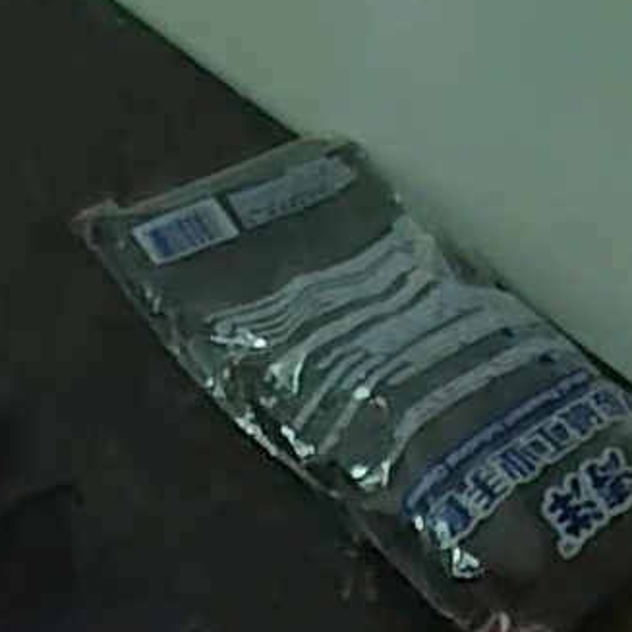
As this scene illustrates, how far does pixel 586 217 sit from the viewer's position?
0.847m

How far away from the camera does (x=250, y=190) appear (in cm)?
70.2

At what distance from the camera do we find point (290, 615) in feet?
1.791

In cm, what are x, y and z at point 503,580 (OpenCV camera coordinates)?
(8.0, 11.2, 49.8)

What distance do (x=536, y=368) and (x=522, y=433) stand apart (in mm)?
43

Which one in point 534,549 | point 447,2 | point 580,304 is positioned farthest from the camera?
point 580,304

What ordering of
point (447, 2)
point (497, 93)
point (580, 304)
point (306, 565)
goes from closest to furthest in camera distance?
1. point (306, 565)
2. point (447, 2)
3. point (497, 93)
4. point (580, 304)

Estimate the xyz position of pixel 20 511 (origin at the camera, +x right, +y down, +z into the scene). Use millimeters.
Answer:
(-71, 47, 286)

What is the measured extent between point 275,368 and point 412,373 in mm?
75

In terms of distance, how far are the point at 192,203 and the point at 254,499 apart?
0.195 meters

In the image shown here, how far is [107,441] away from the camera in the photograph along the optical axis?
568mm

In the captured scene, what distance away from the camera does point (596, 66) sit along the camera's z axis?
0.732 m

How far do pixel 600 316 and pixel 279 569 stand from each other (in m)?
0.448

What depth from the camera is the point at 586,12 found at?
26.77 inches

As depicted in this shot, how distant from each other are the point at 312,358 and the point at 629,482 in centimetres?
16.6

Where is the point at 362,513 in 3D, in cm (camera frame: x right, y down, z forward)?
(2.2, 9.1, 54.7)

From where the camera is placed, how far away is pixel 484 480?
0.516m

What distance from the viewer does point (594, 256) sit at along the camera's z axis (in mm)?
876

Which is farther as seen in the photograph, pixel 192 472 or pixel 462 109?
pixel 462 109

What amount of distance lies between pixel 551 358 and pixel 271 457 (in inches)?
5.79

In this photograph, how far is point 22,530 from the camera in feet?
0.932

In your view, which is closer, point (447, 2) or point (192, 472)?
point (192, 472)

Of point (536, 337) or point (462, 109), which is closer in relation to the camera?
point (536, 337)
